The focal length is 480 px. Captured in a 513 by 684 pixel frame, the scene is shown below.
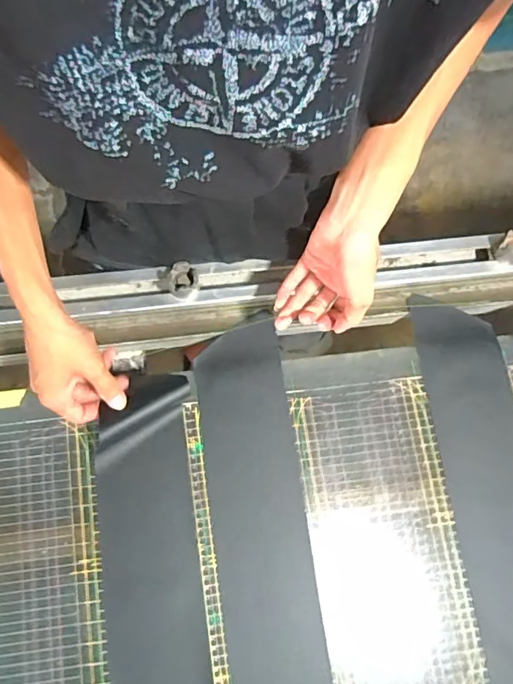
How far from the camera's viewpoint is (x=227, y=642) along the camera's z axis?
1.594 ft

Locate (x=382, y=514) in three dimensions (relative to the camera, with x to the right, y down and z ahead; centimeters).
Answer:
(14.0, 19.5, 54.6)

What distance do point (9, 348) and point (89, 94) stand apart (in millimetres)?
389

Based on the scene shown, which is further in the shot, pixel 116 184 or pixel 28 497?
pixel 28 497

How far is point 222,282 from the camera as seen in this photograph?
60.5 cm

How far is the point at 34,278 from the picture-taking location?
41.3cm

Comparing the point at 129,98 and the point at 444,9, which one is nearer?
the point at 129,98

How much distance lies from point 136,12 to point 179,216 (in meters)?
0.230

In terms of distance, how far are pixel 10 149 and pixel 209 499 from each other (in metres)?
0.389

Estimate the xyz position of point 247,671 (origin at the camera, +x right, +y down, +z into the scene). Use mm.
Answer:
(-10, 343, 482)

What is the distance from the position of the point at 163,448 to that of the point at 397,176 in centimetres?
36.5

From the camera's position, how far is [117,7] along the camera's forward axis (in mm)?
247

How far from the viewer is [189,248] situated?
51.0 centimetres

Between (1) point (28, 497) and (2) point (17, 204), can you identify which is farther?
(1) point (28, 497)

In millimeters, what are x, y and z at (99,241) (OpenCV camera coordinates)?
(-166, -104, 503)

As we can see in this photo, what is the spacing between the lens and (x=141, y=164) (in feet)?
1.046

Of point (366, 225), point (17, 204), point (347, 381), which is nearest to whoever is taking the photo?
point (17, 204)

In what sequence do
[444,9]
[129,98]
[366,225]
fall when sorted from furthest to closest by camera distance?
[366,225]
[444,9]
[129,98]

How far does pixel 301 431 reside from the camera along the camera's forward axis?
564 mm

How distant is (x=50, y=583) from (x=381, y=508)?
14.61 inches

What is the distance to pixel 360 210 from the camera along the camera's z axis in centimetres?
44.6

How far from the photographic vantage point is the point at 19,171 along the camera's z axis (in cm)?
39.8

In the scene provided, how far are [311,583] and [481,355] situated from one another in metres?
0.338
